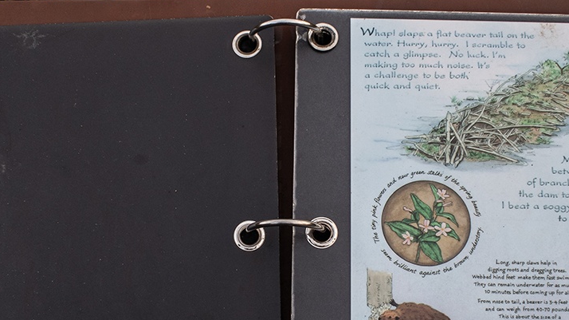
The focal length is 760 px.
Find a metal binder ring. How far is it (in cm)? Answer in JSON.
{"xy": [314, 36], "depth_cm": 48.6}
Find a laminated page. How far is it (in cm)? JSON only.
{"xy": [508, 258], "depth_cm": 46.0}
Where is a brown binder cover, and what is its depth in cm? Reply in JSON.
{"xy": [285, 144], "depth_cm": 49.7}
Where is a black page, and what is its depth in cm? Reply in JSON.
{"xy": [71, 262], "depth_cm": 46.9}
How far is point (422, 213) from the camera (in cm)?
46.1
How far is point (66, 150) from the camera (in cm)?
48.2
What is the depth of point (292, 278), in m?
0.464
